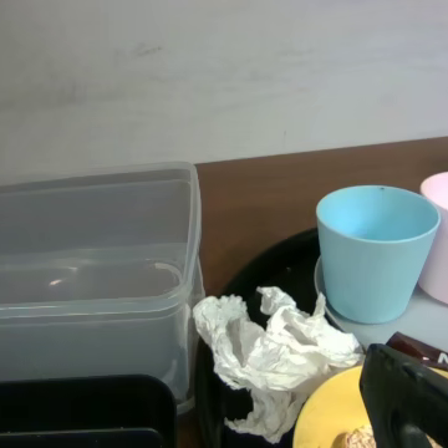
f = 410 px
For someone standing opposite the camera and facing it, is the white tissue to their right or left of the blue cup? right
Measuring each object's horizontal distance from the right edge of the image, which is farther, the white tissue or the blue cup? the white tissue
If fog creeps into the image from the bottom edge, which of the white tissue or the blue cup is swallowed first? the white tissue
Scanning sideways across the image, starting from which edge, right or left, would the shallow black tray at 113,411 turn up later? right
